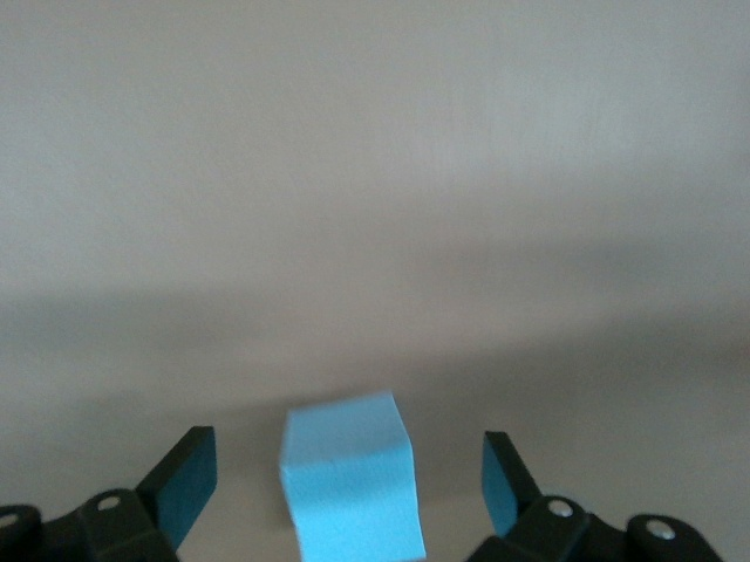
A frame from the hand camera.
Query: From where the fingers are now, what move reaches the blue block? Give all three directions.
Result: 0.2 cm to the left, 2.0 cm down, 2.0 cm forward.
